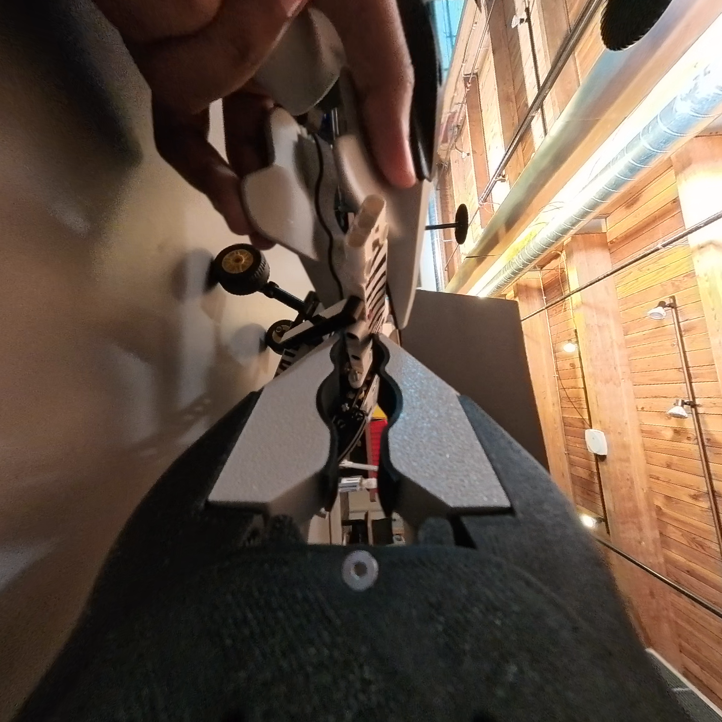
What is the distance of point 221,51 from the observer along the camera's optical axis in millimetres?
83

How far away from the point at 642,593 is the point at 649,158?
371.5 cm

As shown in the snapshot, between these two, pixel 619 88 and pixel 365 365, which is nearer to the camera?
pixel 365 365

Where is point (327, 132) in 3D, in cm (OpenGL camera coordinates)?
(-1.9, 12.9, -17.1)

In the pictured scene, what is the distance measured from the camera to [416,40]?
11.1 cm

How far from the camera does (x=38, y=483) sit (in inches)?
3.10

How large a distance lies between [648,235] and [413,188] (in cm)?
396.3

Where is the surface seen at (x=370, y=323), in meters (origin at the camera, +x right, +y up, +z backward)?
(0.004, 0.017, -0.136)

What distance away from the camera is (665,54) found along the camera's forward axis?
1900 millimetres

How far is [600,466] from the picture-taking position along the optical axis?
314.7 cm

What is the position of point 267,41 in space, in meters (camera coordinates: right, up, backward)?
(-0.026, 0.088, -0.083)

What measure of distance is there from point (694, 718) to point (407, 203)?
367.0cm

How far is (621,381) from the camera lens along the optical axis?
10.167 feet

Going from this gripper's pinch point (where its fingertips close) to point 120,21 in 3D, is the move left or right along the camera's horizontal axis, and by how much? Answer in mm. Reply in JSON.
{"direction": "left", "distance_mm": 61}

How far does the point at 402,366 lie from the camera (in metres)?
0.107

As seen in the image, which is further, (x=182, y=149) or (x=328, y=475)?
(x=182, y=149)

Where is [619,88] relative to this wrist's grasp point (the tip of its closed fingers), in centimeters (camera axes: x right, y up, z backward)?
(180.8, 189.1, -196.9)

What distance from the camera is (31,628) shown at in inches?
2.95

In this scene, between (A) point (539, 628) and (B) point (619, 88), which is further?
(B) point (619, 88)

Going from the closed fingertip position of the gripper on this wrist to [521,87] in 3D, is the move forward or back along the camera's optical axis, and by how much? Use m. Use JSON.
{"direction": "forward", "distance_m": 4.481}

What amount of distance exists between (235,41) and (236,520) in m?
0.120

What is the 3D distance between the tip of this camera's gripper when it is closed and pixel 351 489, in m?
0.534

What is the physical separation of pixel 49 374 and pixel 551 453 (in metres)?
5.185

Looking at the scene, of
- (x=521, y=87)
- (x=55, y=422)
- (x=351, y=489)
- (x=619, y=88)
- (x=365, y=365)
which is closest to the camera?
(x=55, y=422)

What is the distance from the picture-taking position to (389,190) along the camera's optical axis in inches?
4.89

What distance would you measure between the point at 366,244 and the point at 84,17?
123mm

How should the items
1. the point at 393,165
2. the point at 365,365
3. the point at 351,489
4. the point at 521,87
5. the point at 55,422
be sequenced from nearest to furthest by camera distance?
the point at 55,422 → the point at 393,165 → the point at 365,365 → the point at 351,489 → the point at 521,87
